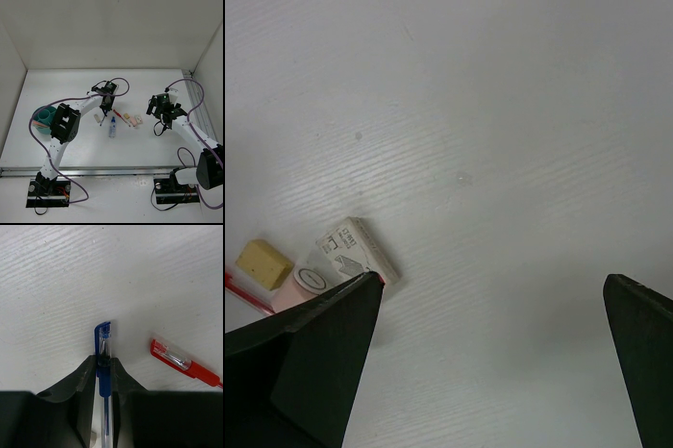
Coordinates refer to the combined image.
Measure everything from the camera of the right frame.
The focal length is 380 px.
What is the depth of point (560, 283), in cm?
25.5
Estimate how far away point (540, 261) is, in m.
0.256
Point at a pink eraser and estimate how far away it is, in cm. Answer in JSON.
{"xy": [306, 281], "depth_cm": 25.0}
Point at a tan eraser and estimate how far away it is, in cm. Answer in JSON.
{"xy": [265, 264], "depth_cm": 26.1}
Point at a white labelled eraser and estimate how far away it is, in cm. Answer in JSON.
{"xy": [358, 250], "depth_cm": 25.1}
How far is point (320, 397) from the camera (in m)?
0.100
